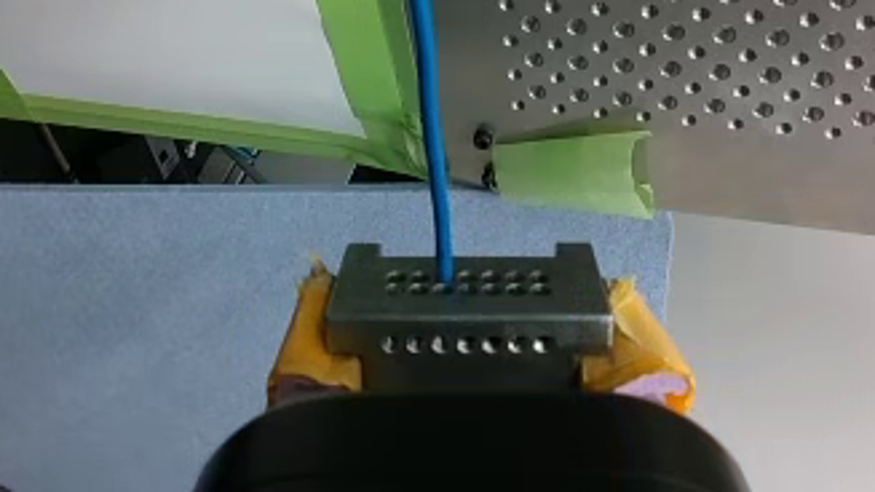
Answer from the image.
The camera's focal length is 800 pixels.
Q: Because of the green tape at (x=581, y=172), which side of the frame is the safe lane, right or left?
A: left
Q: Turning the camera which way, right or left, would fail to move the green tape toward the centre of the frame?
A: left
